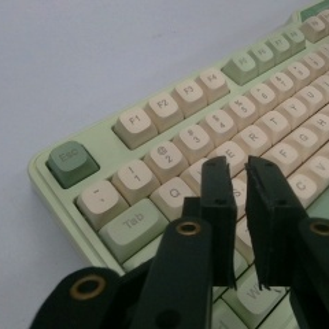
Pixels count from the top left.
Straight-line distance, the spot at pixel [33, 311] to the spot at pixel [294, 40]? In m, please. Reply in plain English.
The Euclidean distance from the spot at pixel [33, 311] to the spot at pixel [294, 40] measures 0.231 m.

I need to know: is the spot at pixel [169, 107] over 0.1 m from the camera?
Yes.

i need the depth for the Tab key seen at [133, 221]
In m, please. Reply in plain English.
The picture puts the Tab key seen at [133, 221] at a depth of 0.135 m.

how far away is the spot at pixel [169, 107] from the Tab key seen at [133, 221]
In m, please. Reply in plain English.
The Tab key seen at [133, 221] and the spot at pixel [169, 107] sit about 0.068 m from each other.

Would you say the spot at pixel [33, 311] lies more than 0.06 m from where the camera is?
Yes.

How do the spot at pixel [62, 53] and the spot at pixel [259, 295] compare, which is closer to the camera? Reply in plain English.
The spot at pixel [62, 53] and the spot at pixel [259, 295] differ in depth, and the closer of them is the spot at pixel [259, 295].

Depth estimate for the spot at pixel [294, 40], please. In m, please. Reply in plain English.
The spot at pixel [294, 40] appears at a camera distance of 0.208 m.

